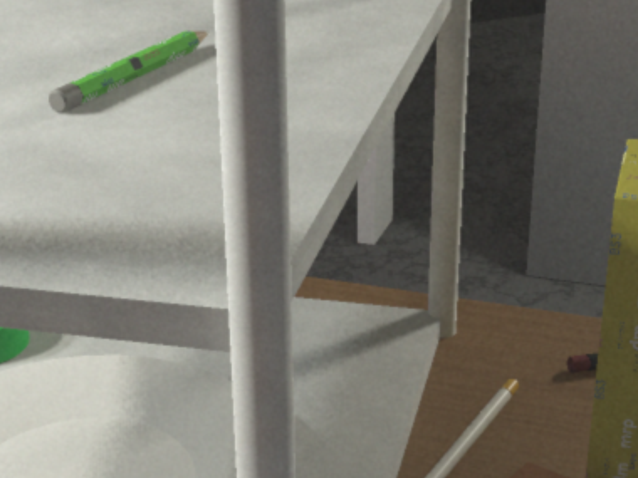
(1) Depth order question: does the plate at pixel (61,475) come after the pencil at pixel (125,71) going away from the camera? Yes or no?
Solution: yes
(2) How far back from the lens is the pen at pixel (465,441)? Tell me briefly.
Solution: Close to 67.4 cm.
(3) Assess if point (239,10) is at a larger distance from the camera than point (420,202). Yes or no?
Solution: no
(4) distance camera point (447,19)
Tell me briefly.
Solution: It's roughly 70.8 cm from the lens.
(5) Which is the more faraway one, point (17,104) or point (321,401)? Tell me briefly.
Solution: point (321,401)
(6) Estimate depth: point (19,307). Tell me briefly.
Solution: Around 37.3 cm.
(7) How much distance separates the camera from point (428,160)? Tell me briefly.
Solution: 280.6 cm, roughly.
